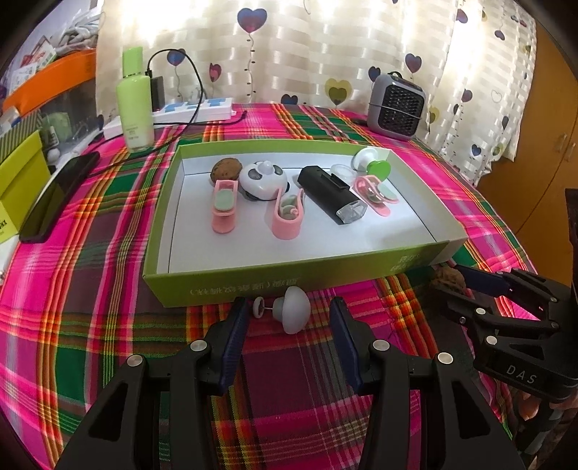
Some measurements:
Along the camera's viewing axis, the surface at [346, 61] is 0.395 metres out.
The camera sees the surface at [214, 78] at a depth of 0.371 metres.
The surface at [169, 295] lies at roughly 0.106 metres from the camera.
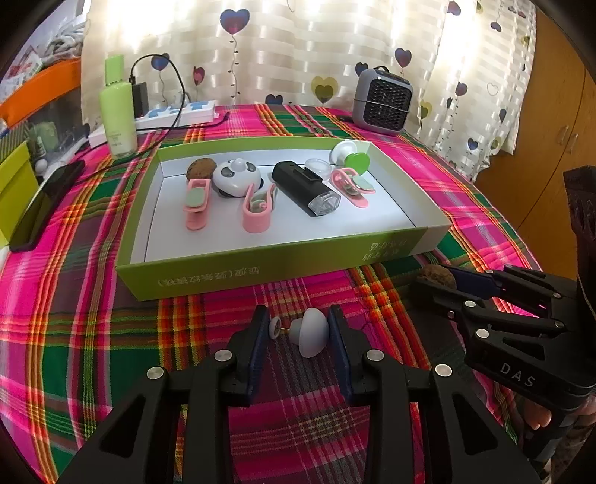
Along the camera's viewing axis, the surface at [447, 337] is 0.132 metres out.
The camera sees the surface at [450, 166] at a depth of 0.368 metres.
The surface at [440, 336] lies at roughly 0.133 metres from the camera.
